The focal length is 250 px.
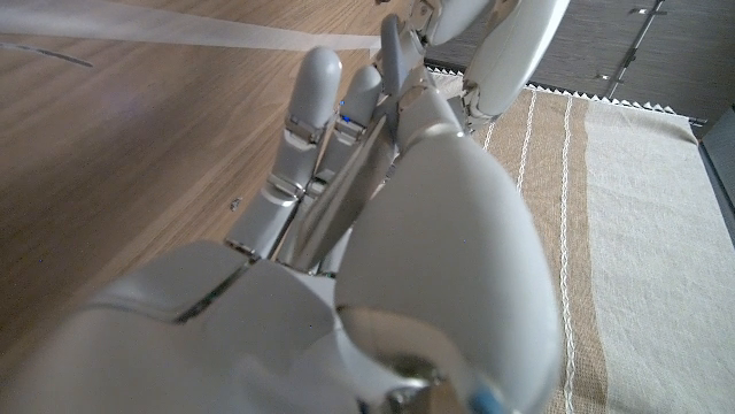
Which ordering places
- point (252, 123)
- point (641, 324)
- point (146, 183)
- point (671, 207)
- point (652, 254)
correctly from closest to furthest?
point (146, 183) < point (252, 123) < point (641, 324) < point (652, 254) < point (671, 207)

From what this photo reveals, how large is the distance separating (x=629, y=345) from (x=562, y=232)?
23.0 cm

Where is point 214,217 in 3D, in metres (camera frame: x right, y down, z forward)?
(-0.172, 0.002, 0.278)

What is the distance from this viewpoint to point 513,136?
2.664 ft

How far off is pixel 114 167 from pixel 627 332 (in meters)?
0.760

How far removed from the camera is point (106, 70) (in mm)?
167

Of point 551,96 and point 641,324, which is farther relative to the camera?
point 551,96

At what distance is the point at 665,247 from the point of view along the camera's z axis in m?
0.572

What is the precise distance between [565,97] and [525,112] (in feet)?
0.606

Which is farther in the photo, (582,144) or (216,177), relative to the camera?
(582,144)

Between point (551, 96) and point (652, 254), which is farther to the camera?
point (551, 96)

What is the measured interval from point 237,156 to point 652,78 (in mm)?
2376

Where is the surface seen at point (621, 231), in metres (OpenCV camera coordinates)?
(0.586, 0.035, 0.601)

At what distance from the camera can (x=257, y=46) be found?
0.267 metres

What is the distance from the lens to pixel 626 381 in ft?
1.401

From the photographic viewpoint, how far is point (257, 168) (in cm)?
31.7

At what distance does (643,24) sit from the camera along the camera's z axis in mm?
1472

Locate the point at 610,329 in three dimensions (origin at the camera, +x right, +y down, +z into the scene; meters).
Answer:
(0.446, 0.197, 0.480)

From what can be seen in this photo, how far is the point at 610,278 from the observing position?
1.764ft

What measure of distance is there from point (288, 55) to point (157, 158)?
0.185 meters

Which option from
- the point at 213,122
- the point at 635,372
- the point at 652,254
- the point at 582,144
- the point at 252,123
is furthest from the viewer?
the point at 582,144

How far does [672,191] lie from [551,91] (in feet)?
1.563

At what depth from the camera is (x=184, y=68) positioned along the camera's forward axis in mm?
209
